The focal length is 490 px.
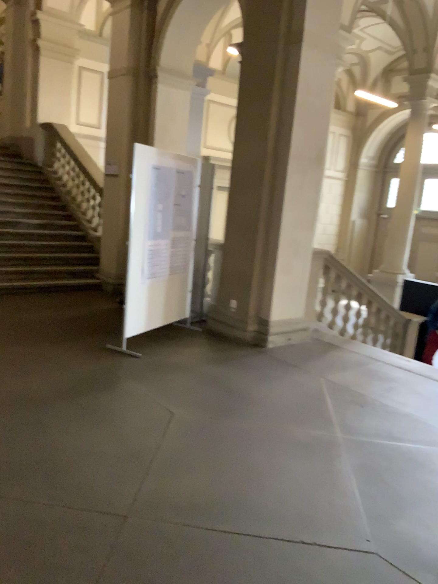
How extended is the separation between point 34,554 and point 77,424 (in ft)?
3.78

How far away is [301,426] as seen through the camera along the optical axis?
342 centimetres

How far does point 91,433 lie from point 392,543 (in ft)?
5.89

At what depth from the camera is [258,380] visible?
4.24 meters

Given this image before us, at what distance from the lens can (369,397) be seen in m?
4.08

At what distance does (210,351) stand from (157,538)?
287 cm

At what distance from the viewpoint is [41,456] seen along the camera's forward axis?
8.97ft

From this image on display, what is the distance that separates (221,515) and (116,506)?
509 millimetres

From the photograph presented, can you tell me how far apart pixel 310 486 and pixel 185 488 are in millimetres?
696

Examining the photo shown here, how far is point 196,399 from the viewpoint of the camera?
12.3 ft

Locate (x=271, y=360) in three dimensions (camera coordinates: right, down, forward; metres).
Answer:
(0.51, 0.69, 4.84)

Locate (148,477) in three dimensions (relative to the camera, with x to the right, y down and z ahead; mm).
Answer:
(-387, 1007, 2641)

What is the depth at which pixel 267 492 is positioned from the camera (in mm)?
2596

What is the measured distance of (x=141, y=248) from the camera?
461 cm

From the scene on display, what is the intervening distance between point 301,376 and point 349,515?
2004mm

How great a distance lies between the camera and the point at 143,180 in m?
4.53

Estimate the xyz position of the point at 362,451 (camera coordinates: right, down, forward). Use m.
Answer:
(0.91, 1.03, 3.13)

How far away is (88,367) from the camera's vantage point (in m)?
4.18
